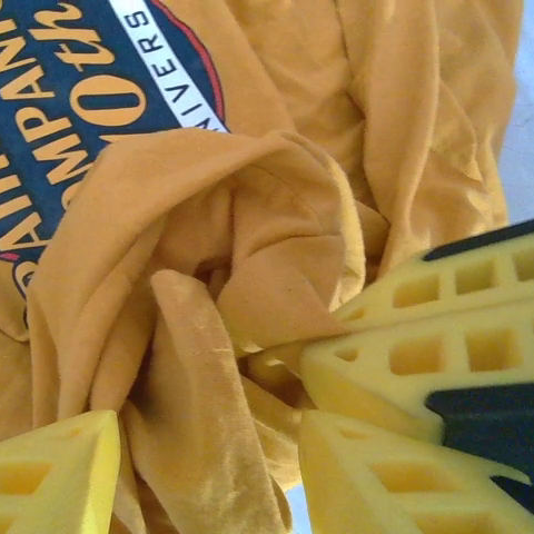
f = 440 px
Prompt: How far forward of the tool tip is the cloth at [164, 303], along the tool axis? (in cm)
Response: Approximately 2.2 cm.

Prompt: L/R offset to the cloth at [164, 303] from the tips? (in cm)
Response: That's 1.1 cm left.

